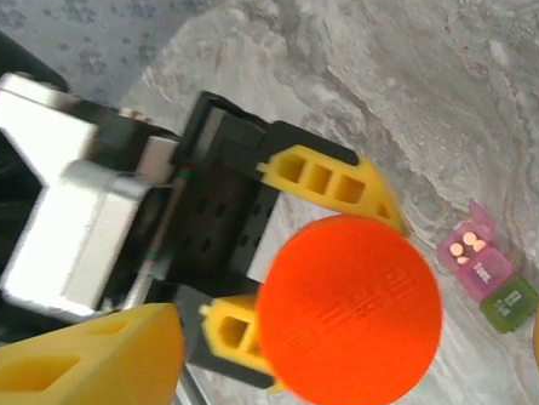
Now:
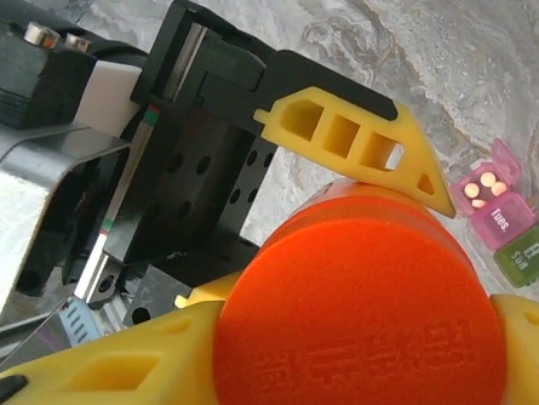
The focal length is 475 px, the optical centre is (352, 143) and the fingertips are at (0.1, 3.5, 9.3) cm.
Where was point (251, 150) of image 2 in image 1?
[256, 203]
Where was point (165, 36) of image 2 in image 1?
[194, 117]
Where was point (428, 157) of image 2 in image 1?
[383, 191]
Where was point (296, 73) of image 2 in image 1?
[286, 136]
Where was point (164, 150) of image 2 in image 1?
[193, 197]
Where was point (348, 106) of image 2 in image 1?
[323, 157]
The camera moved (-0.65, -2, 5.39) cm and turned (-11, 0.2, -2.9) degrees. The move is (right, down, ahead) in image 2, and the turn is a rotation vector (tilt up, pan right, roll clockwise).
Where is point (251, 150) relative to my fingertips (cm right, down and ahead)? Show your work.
Match in image 1: (256, 203)
Lens distortion: small
Corrected for the turn = (256, 203) rotated by (11, -0.2, 2.9) degrees = (254, 107)
Shift in y = 107 - 150 = -43 px
Pixels from centre = 107 - 143 = -36 px
Depth = (focal length * move down - pixels from centre * move ahead) / shift = (475 * (-2) - (-36) * 5.39) / (-43) = (-950 - (-194.04)) / (-43) = -755.96 / (-43) = 17.6 cm
Right of the camera = (x - centre x) * depth / focal length = (251 - 352) * 17.6 / 475 = -3.7 cm
Down from the camera = (y - centre y) * depth / focal length = (150 - 143) * 17.6 / 475 = 0.3 cm
From the fingertips = (right, down, depth) - fingertips = (-3.7, 0.3, 17.6) - (0.1, 3.5, 9.3) = (-3.8, -3.2, 8.3) cm
Between the fingers? no
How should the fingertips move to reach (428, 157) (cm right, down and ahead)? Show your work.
Match in image 1: (383, 191)
Lens distortion: small
Corrected for the turn = (383, 191) rotated by (11, -0.2, 2.9) degrees = (381, 101)
Shift in y = 101 - 157 = -56 px
Pixels from centre = 101 - 143 = -42 px
Depth = (focal length * move down - pixels from centre * move ahead) / shift = (475 * (-2) - (-42) * 5.39) / (-56) = (-950 - (-226.38)) / (-56) = -723.62 / (-56) = 12.9 cm
Right of the camera = (x - centre x) * depth / focal length = (428 - 352) * 12.9 / 475 = 2.1 cm
Down from the camera = (y - centre y) * depth / focal length = (157 - 143) * 12.9 / 475 = 0.4 cm
From the fingertips = (right, down, depth) - fingertips = (2.1, 0.4, 12.9) - (0.1, 3.5, 9.3) = (2.0, -3.1, 3.6) cm
Between the fingers? no
